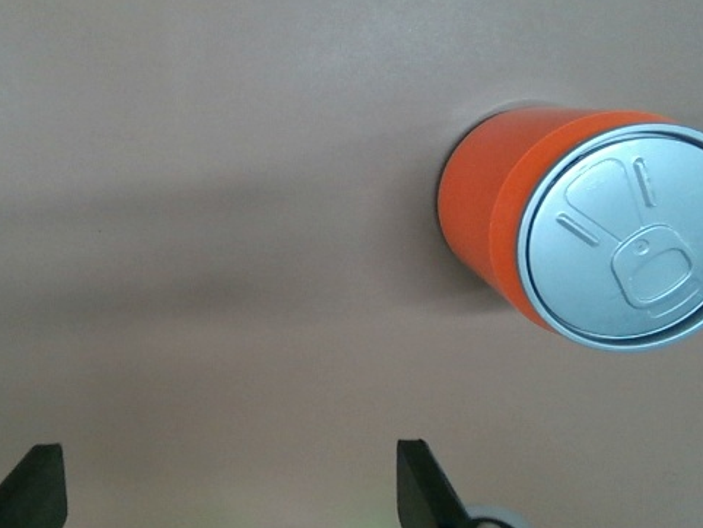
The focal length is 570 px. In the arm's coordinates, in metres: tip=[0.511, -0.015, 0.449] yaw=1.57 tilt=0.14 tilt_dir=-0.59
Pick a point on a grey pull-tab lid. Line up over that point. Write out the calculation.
Grey pull-tab lid: pixel (626, 226)
Where the gripper would land: (287, 202)
Offset right in the image ~ 0.244 m
Offset up in the image ~ 0.014 m, ignoring height (the point only appears below the landing spot because of the viewpoint)
Image right, in the arm's axes = (cos(yaw), sin(yaw)) = (cos(1.57), sin(1.57)) = (0.001, 1.000)
Image up, in the arm's axes = (-sin(yaw), cos(yaw)) = (-1.000, 0.001)
Move = offset right * image right + offset up * image up = 0.244 * (0.001, 1.000) + 0.014 * (-1.000, 0.001) = (-0.014, 0.244) m
Target = tip + move = (0.511, -0.015) + (-0.014, 0.244) = (0.497, 0.229) m
Distance to move = sqrt((-0.014)**2 + 0.244**2) = 0.244 m
Lined up already (within 0.02 m)? 0.244 >= 0.02, so no
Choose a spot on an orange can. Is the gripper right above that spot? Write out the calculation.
Orange can: pixel (588, 213)
Where the gripper would land: (287, 202)
Offset right in the image ~ 0.217 m
Offset up in the image ~ 0.023 m
Image right, in the arm's axes = (cos(yaw), sin(yaw)) = (cos(1.57), sin(1.57)) = (0.001, 1.000)
Image up, in the arm's axes = (-sin(yaw), cos(yaw)) = (-1.000, 0.001)
Move = offset right * image right + offset up * image up = 0.217 * (0.001, 1.000) + 0.023 * (-1.000, 0.001) = (-0.023, 0.217) m
Target = tip + move = (0.511, -0.015) + (-0.023, 0.217) = (0.488, 0.202) m
Distance to move = sqrt((-0.023)**2 + 0.217**2) = 0.218 m
Lined up (within 0.02 m)? 0.218 >= 0.02, so no
